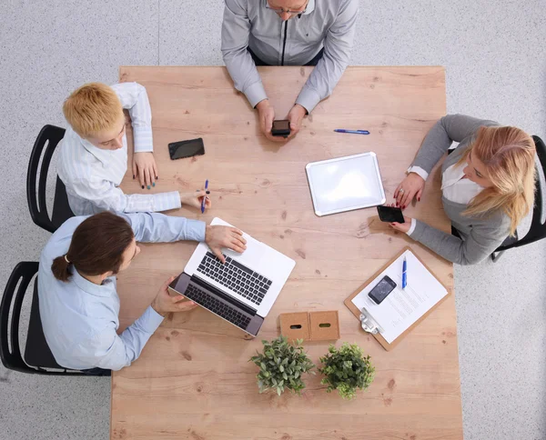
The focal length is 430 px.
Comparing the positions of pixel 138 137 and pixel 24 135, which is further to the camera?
pixel 24 135

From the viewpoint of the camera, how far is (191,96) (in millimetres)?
1578

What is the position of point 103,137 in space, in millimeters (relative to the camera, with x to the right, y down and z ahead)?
(-515, -250, 1308)

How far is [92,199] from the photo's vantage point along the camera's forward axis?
56.1 inches

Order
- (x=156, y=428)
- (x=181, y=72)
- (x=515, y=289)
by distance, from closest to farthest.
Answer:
(x=156, y=428)
(x=181, y=72)
(x=515, y=289)

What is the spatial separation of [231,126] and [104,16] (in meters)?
1.43

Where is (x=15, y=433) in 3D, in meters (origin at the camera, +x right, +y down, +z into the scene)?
(-1.20, 1.00, 2.01)

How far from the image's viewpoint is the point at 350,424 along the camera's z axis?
1.36 metres

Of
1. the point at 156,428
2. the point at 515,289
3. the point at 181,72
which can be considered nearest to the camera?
the point at 156,428

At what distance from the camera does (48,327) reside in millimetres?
1318

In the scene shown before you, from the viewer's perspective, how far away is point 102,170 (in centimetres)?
141

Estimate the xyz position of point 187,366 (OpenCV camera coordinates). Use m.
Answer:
(-0.28, 0.47, 1.38)

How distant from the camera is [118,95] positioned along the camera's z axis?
1454mm

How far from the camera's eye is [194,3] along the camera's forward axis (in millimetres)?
2461

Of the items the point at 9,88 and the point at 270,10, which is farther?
the point at 9,88

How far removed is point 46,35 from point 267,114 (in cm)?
166

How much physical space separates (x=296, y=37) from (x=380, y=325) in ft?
3.69

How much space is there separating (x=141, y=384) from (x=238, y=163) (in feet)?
2.63

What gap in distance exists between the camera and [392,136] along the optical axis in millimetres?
1567

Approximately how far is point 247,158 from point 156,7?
1457 millimetres

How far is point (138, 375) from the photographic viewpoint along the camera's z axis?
1375 mm

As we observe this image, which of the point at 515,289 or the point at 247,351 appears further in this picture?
the point at 515,289

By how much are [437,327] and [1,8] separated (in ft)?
9.09
